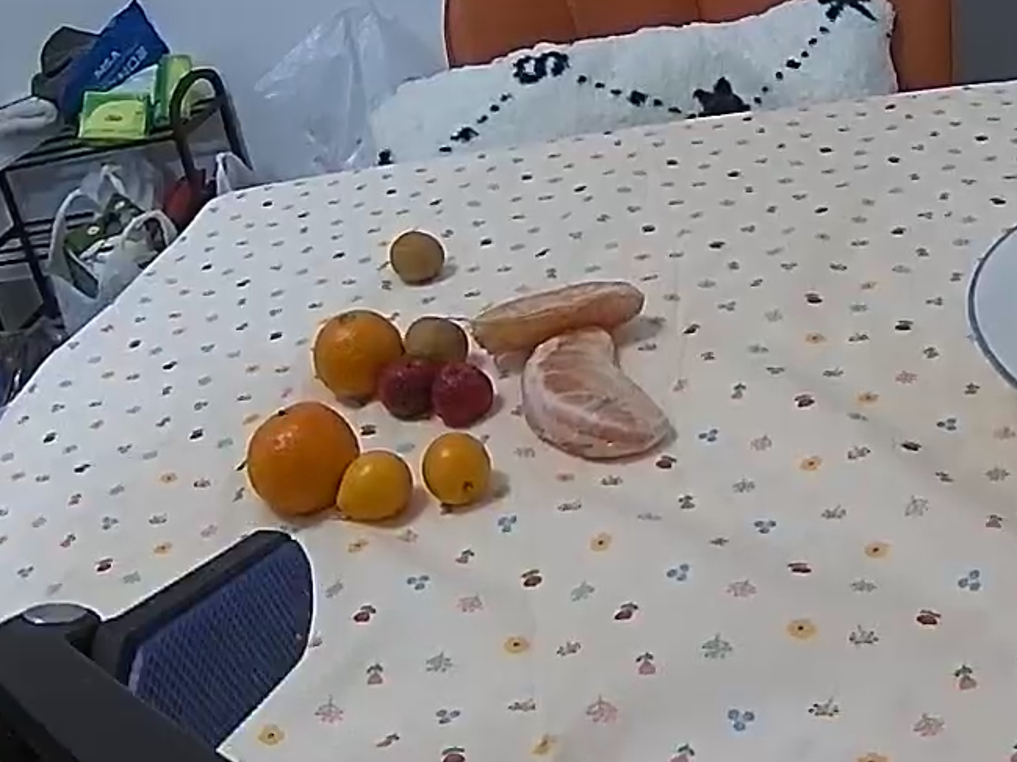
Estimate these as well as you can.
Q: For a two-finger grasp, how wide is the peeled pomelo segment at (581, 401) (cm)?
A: 4.1 cm
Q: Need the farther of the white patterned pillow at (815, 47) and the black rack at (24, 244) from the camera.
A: The black rack
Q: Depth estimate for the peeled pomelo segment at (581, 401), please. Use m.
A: 0.429 m
